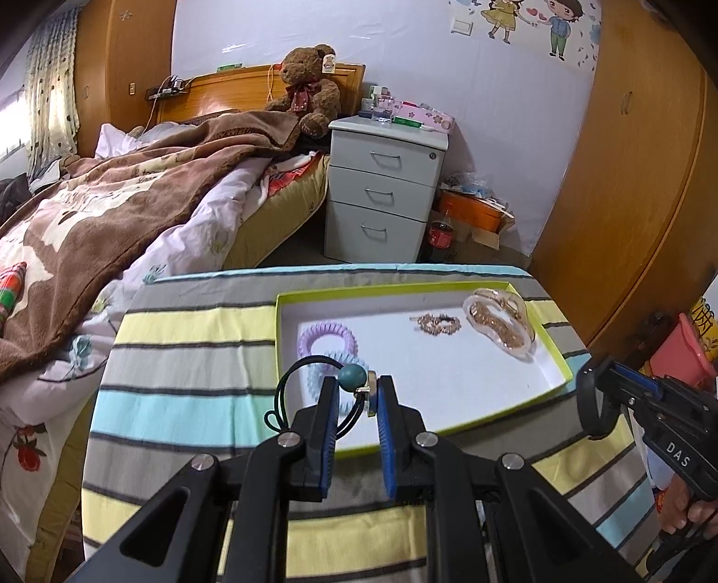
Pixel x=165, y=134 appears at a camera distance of 42.3 inches.
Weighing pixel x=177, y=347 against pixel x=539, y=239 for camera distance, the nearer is pixel x=177, y=347.
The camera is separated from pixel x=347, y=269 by 13.6 inches.
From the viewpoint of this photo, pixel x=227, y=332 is 10.0 inches away.
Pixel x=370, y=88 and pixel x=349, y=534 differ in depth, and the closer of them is pixel x=349, y=534.
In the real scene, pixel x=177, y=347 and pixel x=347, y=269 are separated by 8.4 inches, point to point.
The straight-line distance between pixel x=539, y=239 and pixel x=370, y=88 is 44.2 inches.
